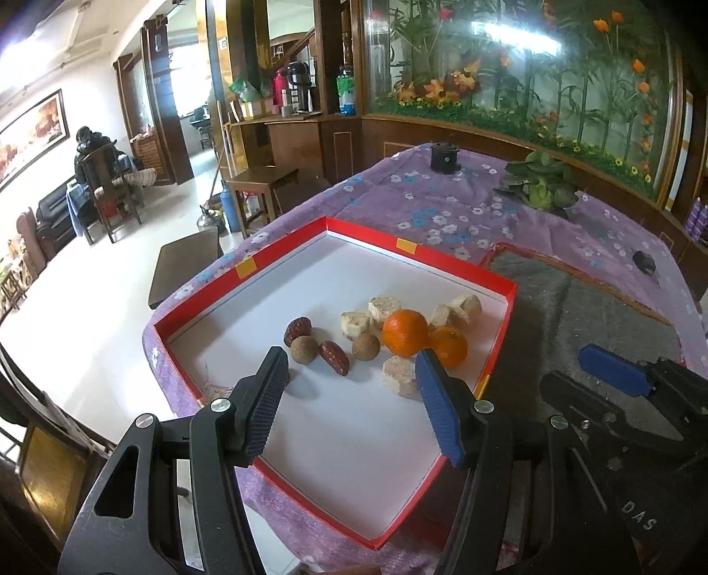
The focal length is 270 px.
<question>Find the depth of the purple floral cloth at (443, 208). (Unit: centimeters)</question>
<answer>42</answer>
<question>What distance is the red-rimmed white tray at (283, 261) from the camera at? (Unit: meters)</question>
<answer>0.32</answer>
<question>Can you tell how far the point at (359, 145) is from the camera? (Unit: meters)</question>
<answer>1.44</answer>
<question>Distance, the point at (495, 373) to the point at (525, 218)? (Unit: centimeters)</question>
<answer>34</answer>
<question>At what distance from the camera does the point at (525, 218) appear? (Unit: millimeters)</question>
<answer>402</answer>
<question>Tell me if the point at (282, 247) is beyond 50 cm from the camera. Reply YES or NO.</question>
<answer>NO</answer>
